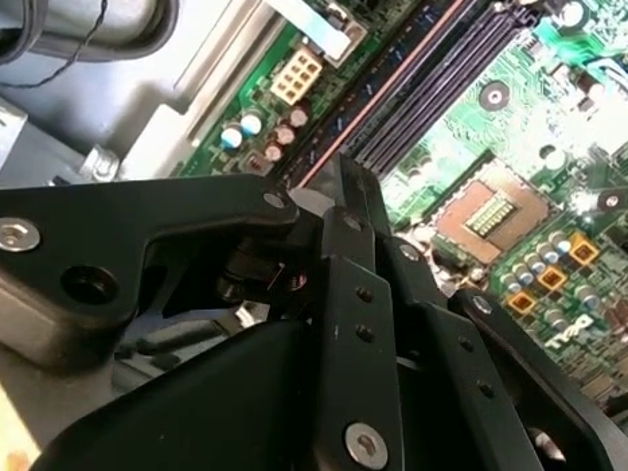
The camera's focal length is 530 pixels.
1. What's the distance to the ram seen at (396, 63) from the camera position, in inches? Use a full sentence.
Relative to the camera, the ram seen at (396, 63) sits at a depth of 7 in.
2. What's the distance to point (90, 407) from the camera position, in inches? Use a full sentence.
Relative to the camera, point (90, 407) sits at a depth of 3 in.
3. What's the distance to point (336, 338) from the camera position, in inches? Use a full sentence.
Relative to the camera, point (336, 338) sits at a depth of 3 in.
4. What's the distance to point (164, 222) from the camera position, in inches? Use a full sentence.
Relative to the camera, point (164, 222) sits at a depth of 3 in.
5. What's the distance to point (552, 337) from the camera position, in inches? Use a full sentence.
Relative to the camera, point (552, 337) sits at a depth of 11 in.
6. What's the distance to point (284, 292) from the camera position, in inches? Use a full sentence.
Relative to the camera, point (284, 292) sits at a depth of 4 in.
